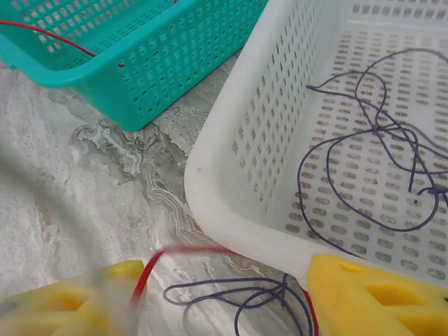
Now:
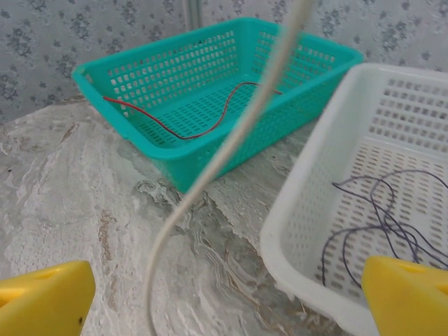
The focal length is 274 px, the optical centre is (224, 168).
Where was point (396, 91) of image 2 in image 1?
out of view
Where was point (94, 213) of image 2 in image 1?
[27, 174]
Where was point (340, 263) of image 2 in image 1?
[323, 184]
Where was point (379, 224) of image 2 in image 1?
[370, 127]
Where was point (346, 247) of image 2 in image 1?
[330, 163]
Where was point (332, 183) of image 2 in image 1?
[307, 86]
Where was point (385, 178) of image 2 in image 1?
[375, 70]
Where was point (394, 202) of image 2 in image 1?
[387, 97]
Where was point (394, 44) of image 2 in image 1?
out of view
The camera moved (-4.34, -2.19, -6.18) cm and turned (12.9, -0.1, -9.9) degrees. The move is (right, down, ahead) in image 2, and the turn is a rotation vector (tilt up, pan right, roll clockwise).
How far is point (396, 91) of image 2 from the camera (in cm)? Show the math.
In image 1: out of view, so can't triangulate
Estimated depth ~ 36.6 cm
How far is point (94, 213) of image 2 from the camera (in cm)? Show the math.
In image 1: (27, 174)
Lens distortion: small
With the camera's turn undone = (27, 174) rotated by (-12.9, 0.1, 9.9) degrees = (21, 202)
Disparity in x = 21 - 94 = -73 px
Pixels from centre = 21 - 224 = -203 px
Depth = (focal length * move right - pixels from centre * move ahead) / disparity = (274 * (-4.34) - (-203) * (-6.18)) / (-73) = (-1189.16 - 1254.54) / (-73) = -2443.7 / (-73) = 33.5 cm
